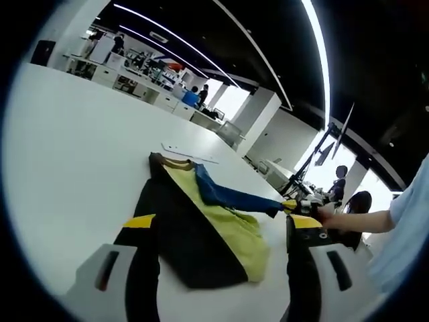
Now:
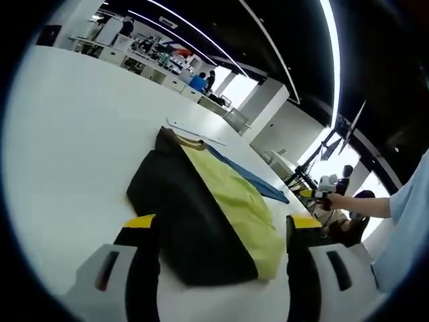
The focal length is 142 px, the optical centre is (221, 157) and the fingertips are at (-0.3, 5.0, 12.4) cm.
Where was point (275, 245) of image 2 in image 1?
[262, 252]
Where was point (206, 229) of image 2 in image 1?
[200, 241]
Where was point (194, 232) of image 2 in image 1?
[188, 244]
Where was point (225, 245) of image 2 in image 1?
[218, 254]
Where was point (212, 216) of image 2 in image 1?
[204, 230]
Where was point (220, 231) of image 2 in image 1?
[212, 243]
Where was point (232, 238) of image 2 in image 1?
[223, 248]
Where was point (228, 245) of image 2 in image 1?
[221, 254]
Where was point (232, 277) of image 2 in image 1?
[226, 280]
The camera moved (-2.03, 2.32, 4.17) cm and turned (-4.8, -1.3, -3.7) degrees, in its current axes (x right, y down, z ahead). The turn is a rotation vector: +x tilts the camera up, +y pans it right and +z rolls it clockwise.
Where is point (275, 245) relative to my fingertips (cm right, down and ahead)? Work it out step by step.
Same point in image 1: (262, 252)
Lens distortion: too large to triangulate
Depth by eye: about 20.0 cm
Right of the camera: about 9.5 cm
Down from the camera: about 15.5 cm
Offset = (right, down, depth) - fingertips = (9.5, 15.5, 20.0) - (-0.3, 5.0, 12.4) = (9.8, 10.5, 7.6) cm
Would closing now pinch that exact spot? no
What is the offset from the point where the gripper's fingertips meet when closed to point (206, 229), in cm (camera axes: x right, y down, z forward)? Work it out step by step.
Same point in image 1: (200, 241)
Lens distortion: too large to triangulate
Depth by eye: about 17.4 cm
Right of the camera: about -2.0 cm
Down from the camera: about 9.9 cm
Offset = (right, down, depth) - fingertips = (-2.0, 9.9, 17.4) - (-0.3, 5.0, 12.4) = (-1.7, 4.9, 5.0) cm
Would closing now pinch that exact spot? no
